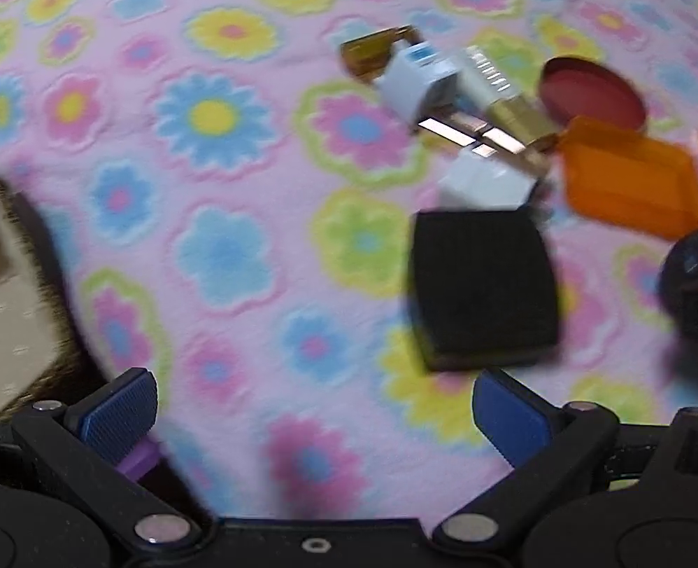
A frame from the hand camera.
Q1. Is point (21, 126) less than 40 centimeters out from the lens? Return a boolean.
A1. True

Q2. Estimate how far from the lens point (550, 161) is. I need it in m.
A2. 0.246 meters.

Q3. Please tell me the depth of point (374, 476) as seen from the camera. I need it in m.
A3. 0.200 meters.

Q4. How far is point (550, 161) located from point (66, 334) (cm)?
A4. 28.0 centimeters.

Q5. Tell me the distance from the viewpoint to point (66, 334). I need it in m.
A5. 0.267 meters.

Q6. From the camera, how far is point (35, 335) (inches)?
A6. 13.7 inches.

